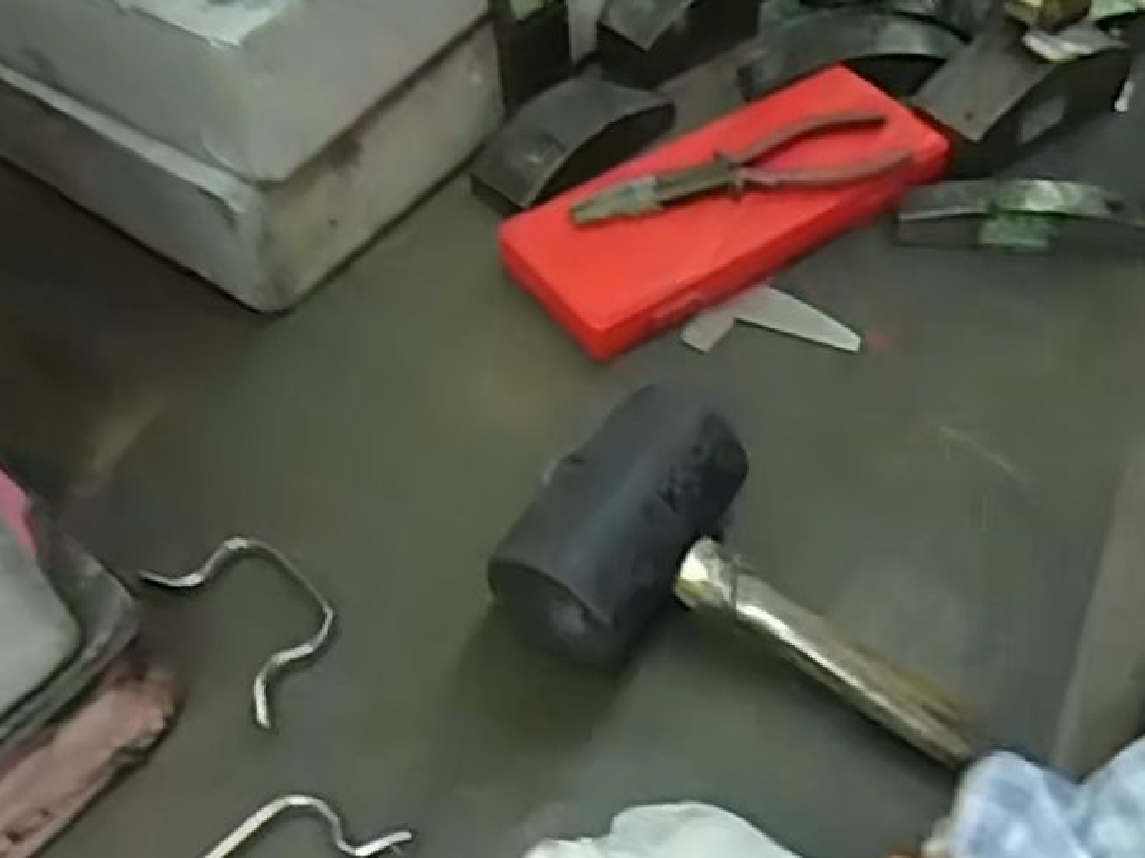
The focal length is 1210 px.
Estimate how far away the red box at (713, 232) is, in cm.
68.2
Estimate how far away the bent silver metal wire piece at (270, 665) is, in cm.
53.5
